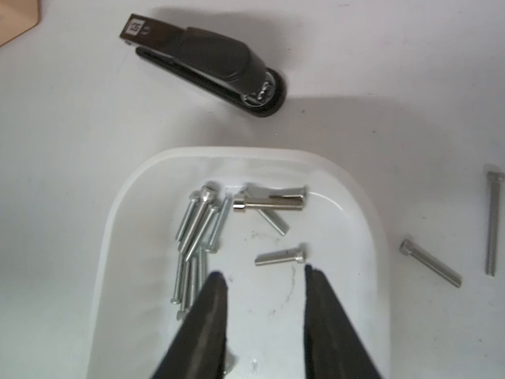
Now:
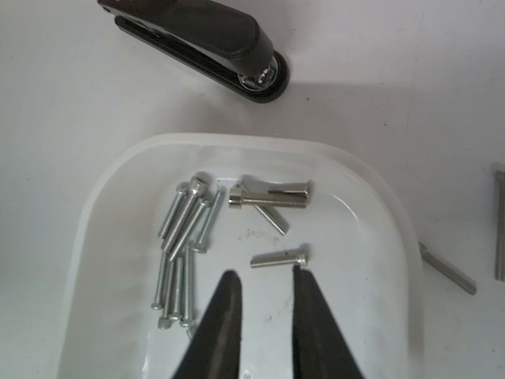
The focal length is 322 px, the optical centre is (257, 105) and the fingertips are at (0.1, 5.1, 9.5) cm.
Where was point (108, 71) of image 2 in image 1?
[131, 95]
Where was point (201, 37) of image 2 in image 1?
[203, 63]
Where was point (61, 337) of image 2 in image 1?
[91, 324]
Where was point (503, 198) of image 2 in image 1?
[495, 197]
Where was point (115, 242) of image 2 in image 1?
[137, 245]
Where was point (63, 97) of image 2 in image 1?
[94, 121]
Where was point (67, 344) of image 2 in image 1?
[96, 330]
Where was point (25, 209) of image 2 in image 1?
[65, 219]
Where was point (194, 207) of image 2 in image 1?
[205, 213]
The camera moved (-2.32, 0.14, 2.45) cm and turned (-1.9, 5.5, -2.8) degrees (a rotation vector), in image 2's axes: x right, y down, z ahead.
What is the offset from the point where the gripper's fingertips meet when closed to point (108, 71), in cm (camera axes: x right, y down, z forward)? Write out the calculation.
Same point in image 1: (131, 95)
Lens distortion: small
Corrected for the turn = (131, 95) rotated by (1.9, -5.5, 2.8) degrees = (95, 76)
Shift in x = 95 − 108 = -13 px
Pixels from centre = 95 − 257 = -162 px
Depth = (focal length × move right − pixels from centre × move ahead) / shift = (322 × (-2.32) − (-162) × 2.45) / (-13) = (-747.04 − (-396.9)) / (-13) = -350.14 / (-13) = 26.9 cm
Right of the camera = (x − centre x) × depth / focal length = (108 − 257) × 26.9 / 322 = -12.4 cm
Down from the camera = (y − centre y) × depth / focal length = (71 − 105) × 26.9 / 322 = -2.8 cm
Offset = (right, down, depth) − fingertips = (-12.4, -2.8, 26.9) − (0.1, 5.1, 9.5) = (-12.5, -7.9, 17.4) cm
Between the fingers? no
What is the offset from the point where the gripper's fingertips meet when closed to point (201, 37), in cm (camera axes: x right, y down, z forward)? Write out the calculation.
Same point in image 1: (203, 63)
Lens distortion: small
Corrected for the turn = (203, 63) rotated by (1.9, -5.5, 2.8) degrees = (173, 48)
Shift in x = 173 − 201 = -28 px
Pixels from centre = 173 − 257 = -84 px
Depth = (focal length × move right − pixels from centre × move ahead) / shift = (322 × (-2.32) − (-84) × 2.45) / (-28) = (-747.04 − (-205.8)) / (-28) = -541.24 / (-28) = 19.3 cm
Right of the camera ≈ -3.4 cm
Down from the camera ≈ -3.8 cm
Offset = (right, down, depth) − fingertips = (-3.4, -3.8, 19.3) − (0.1, 5.1, 9.5) = (-3.5, -8.9, 9.8) cm
Between the fingers? no
